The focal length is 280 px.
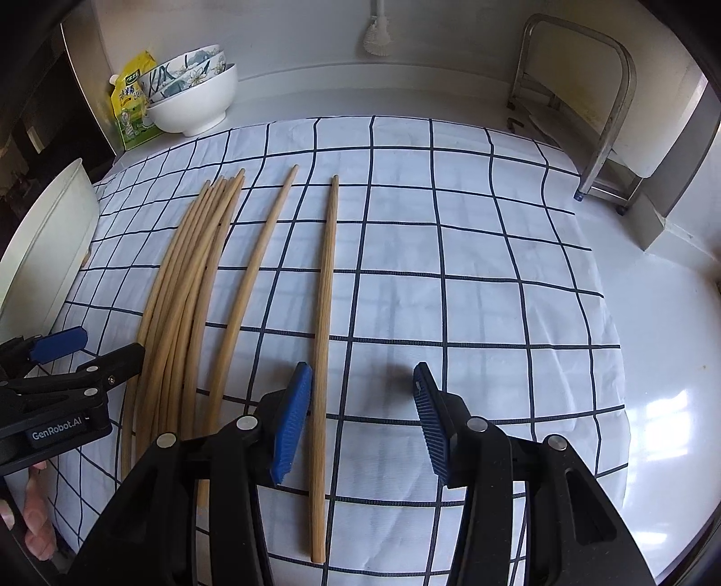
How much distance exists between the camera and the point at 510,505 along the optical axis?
0.146 feet

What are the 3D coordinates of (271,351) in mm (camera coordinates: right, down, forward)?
(-46, 23, 135)

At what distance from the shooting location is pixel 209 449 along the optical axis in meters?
0.067

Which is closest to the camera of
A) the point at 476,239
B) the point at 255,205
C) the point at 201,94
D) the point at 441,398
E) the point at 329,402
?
the point at 441,398

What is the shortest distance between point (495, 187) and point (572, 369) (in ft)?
0.472

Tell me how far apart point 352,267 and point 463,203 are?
95mm

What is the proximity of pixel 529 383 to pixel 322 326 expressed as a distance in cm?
11.1

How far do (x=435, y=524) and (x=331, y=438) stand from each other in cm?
6.4

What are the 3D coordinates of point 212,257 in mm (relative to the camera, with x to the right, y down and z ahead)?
(-96, -32, 159)

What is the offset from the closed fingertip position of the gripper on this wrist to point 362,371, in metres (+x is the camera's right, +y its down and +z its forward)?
(-0.001, -0.006, 0.000)

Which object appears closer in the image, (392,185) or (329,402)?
(329,402)

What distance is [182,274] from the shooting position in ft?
0.508

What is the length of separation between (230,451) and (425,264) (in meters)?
0.133

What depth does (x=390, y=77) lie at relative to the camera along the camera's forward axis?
285 millimetres

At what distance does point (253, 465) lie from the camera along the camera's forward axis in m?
0.064

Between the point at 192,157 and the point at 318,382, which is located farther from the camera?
the point at 192,157

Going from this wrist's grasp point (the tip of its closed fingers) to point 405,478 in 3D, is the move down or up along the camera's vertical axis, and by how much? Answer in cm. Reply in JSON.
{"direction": "down", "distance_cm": 3.9}

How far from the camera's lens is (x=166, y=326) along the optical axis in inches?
5.17

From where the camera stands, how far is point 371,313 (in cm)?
14.3

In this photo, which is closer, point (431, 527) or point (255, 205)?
point (431, 527)

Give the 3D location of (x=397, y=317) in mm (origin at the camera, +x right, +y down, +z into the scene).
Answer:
(18, 5, 141)

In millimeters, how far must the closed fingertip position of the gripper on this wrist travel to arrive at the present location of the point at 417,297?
53

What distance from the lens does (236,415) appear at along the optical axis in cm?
12.0

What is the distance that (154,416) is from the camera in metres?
0.112

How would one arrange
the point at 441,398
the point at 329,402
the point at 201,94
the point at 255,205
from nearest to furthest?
the point at 441,398, the point at 329,402, the point at 255,205, the point at 201,94

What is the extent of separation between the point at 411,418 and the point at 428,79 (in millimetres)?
404

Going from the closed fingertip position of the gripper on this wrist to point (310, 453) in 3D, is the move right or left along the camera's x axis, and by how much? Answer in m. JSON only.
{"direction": "left", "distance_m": 0.024}
